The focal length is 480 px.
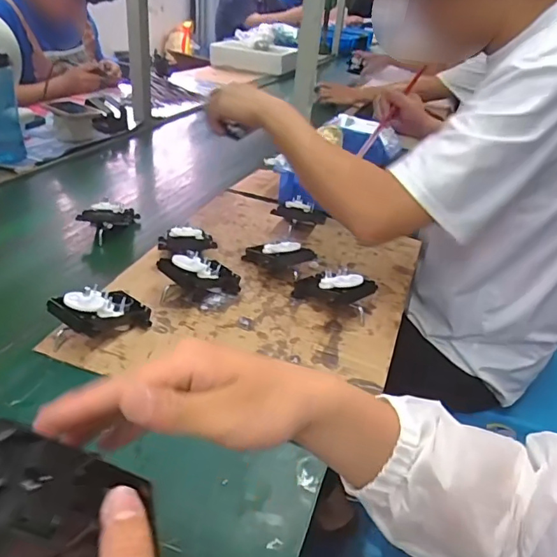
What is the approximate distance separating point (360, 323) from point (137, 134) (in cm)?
97.9

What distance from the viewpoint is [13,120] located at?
3.519 feet

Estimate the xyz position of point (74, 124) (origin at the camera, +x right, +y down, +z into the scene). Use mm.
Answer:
(-508, -383, 1195)

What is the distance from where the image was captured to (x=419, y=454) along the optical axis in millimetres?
334

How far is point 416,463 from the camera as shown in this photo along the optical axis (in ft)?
1.08

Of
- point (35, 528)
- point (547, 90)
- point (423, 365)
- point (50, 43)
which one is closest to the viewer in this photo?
point (35, 528)

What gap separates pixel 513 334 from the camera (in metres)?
0.80

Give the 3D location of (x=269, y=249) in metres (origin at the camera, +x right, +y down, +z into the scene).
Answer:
(-0.012, -0.042, 0.694)

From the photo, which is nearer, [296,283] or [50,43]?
[296,283]

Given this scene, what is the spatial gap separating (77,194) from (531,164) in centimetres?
88.3

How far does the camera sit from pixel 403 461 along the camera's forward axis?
332 millimetres

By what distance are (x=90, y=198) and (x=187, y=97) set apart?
760 mm

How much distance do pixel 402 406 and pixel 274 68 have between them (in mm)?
2421

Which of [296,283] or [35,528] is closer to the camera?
[35,528]

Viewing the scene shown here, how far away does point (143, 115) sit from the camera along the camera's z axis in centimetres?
136.0

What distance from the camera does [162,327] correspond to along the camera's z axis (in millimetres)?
592

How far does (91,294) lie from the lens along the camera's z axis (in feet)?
1.81

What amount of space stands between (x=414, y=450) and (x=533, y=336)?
22.34 inches

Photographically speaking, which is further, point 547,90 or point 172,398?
point 547,90

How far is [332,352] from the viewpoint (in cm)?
58.1

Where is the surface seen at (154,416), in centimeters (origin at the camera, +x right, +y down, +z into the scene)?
(-6.6, 7.3, 25.5)

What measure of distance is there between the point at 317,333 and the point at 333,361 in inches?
2.08

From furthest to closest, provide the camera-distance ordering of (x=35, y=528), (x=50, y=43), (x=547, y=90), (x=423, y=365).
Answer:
1. (x=50, y=43)
2. (x=423, y=365)
3. (x=547, y=90)
4. (x=35, y=528)
